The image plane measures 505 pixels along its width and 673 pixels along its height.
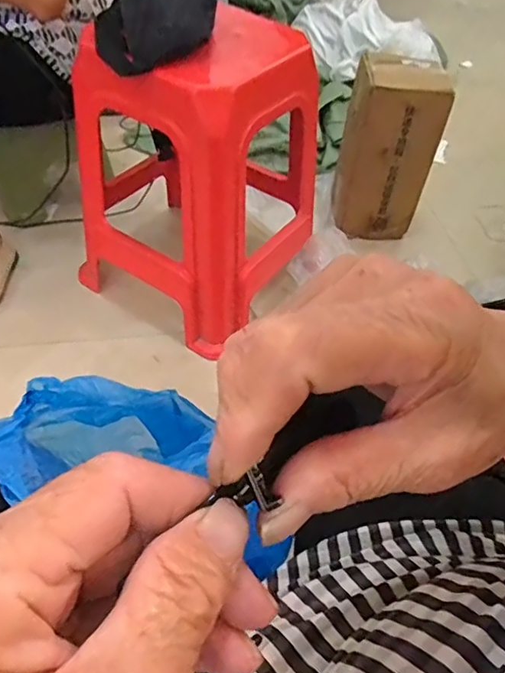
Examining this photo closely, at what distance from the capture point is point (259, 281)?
1040 mm

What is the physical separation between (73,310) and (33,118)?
1.331 feet

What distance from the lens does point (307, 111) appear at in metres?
0.94

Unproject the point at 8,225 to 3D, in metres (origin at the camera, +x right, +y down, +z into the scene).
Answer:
(-0.568, -0.255, 1.291)

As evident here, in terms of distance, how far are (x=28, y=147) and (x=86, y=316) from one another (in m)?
0.40

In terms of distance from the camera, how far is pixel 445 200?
54.97 inches

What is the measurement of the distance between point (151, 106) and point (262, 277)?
35.0 cm

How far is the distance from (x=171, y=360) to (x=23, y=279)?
0.38 m

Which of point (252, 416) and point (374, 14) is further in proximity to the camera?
point (374, 14)

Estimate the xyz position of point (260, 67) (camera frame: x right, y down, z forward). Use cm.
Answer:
(1.3, -40.6, 83.6)

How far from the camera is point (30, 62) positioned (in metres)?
1.08

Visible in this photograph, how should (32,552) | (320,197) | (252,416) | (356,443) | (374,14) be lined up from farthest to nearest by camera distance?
(374,14) → (320,197) → (356,443) → (252,416) → (32,552)

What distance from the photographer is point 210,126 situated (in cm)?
80.9

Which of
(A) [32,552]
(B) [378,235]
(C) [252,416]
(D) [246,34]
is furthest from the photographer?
(B) [378,235]

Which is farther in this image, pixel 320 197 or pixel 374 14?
pixel 374 14

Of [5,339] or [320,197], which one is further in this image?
[320,197]

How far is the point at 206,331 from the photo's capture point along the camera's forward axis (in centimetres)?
106.3

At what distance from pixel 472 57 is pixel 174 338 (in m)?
1.65

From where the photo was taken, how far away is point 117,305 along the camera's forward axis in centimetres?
117.2

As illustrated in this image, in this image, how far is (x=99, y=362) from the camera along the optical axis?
1.07 m

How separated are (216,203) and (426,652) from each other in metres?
0.76

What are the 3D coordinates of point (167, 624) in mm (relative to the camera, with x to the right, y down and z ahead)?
(-17, 57, 104)

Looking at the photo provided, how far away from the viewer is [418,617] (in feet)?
0.92
